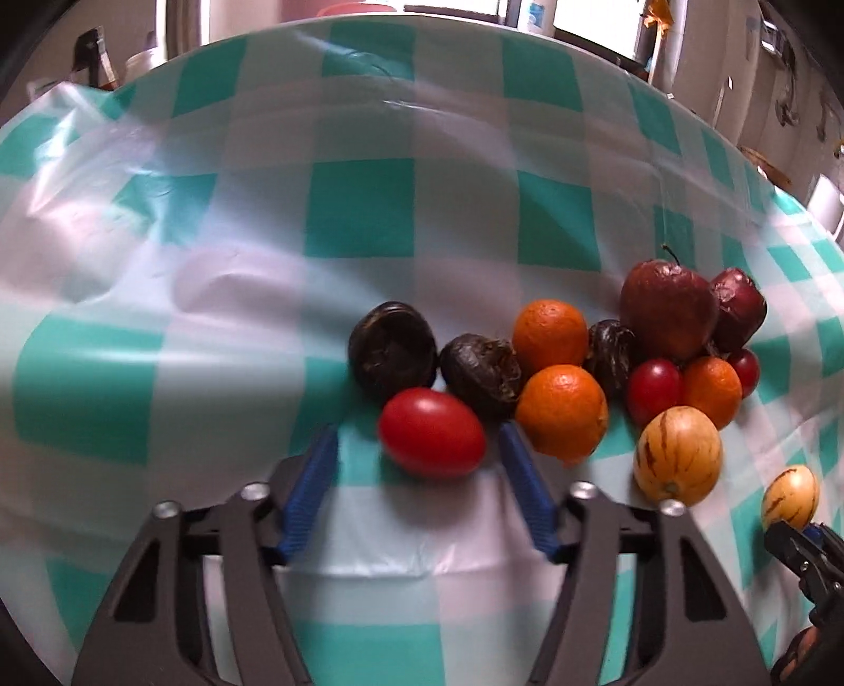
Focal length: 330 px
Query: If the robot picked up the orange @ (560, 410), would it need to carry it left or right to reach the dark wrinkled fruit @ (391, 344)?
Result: left
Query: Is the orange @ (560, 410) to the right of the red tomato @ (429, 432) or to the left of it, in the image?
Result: right
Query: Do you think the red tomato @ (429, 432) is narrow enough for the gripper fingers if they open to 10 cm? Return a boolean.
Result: true
